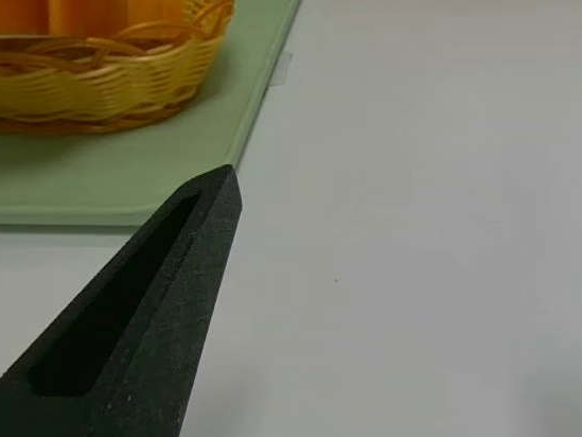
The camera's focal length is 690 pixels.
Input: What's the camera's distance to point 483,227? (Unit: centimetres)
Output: 25.1 cm
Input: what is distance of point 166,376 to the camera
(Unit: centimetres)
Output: 9.3 cm
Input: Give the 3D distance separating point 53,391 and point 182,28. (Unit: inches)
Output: 9.9 in
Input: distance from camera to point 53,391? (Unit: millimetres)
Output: 84 mm
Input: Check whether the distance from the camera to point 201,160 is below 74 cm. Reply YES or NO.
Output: YES
